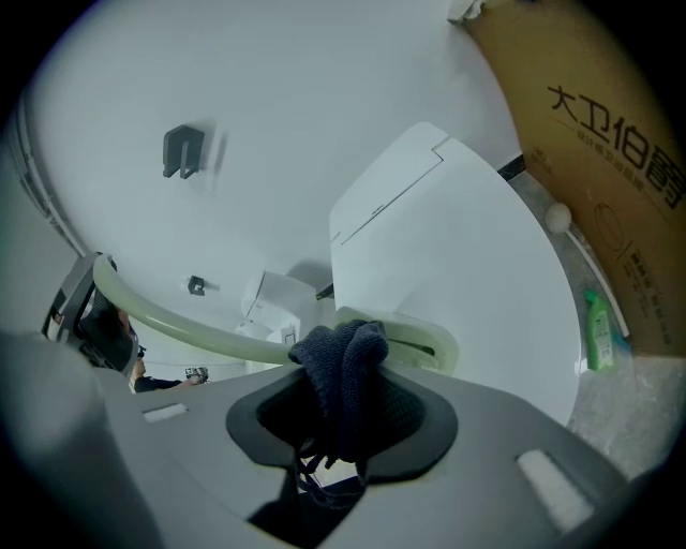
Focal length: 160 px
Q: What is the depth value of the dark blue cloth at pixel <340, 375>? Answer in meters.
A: 0.083m
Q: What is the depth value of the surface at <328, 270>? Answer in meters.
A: 1.103m
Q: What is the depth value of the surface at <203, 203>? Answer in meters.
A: 0.561m
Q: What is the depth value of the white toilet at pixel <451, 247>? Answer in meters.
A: 0.200m
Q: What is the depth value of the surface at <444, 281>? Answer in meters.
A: 0.201m
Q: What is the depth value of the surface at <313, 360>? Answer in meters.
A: 0.084m
